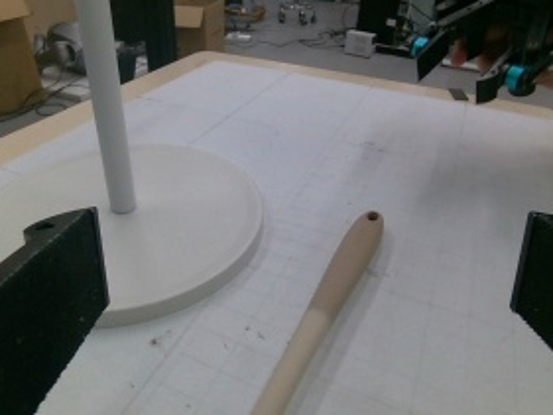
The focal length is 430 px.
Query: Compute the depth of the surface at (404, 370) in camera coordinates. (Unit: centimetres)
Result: That's 23 centimeters.
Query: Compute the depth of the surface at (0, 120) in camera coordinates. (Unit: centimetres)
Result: That's 192 centimeters.
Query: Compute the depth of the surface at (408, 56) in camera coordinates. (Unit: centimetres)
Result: That's 299 centimeters.
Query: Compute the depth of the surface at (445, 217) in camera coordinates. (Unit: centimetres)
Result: That's 35 centimeters.
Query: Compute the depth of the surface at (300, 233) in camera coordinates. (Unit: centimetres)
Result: That's 32 centimeters.
